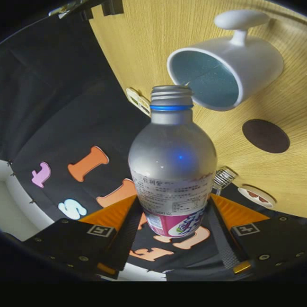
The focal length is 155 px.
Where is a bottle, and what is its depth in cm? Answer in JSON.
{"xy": [172, 164], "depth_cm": 8.8}
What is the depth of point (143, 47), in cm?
24.2
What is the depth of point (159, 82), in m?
0.325
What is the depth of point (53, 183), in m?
0.676
